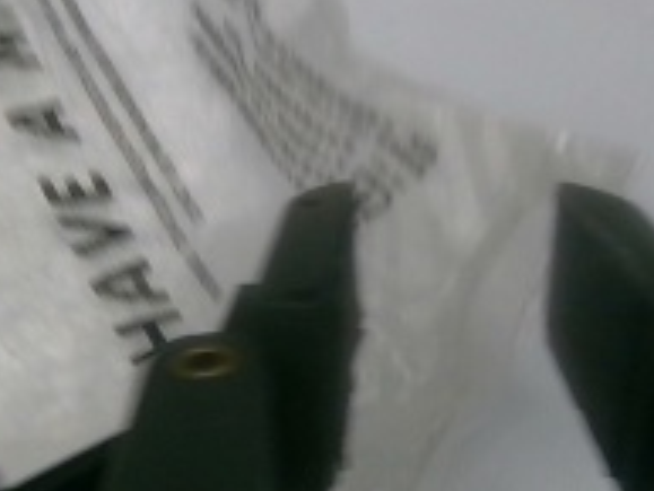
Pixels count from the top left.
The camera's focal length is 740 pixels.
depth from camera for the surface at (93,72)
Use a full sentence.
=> The camera's distance to the surface at (93,72) comes out to 21.1 cm.
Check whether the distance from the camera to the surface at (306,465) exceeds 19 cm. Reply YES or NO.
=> NO
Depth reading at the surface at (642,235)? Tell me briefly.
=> The surface at (642,235) is at a depth of 8.5 cm.
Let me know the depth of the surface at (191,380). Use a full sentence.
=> From the viewpoint of this photo, the surface at (191,380) is 7.0 cm away.
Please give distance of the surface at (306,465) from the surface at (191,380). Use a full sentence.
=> Taking depth into account, the surface at (306,465) and the surface at (191,380) are 1.7 cm apart.
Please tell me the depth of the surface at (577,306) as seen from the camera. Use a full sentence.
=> The camera's distance to the surface at (577,306) comes out to 9.1 cm.
